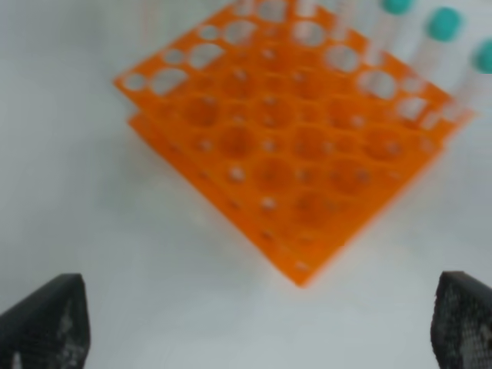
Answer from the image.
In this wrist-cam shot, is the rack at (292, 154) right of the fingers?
Yes.
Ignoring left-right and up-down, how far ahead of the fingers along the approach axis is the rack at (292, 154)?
21.6 centimeters.
